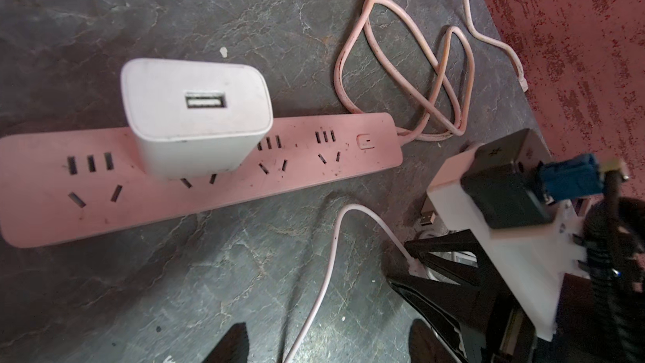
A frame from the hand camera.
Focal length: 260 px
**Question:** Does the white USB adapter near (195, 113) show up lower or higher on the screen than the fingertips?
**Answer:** The white USB adapter near (195, 113) is higher in the picture.

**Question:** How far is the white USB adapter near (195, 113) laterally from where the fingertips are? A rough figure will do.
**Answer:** 4 cm to the left, approximately.

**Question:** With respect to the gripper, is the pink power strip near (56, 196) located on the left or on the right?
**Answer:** Left for the pink power strip near (56, 196).

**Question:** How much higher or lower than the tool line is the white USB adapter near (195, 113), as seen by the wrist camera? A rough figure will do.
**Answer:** Target offset 7 cm up.

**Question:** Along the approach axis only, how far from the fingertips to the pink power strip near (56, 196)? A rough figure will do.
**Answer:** Looks like 3 cm.

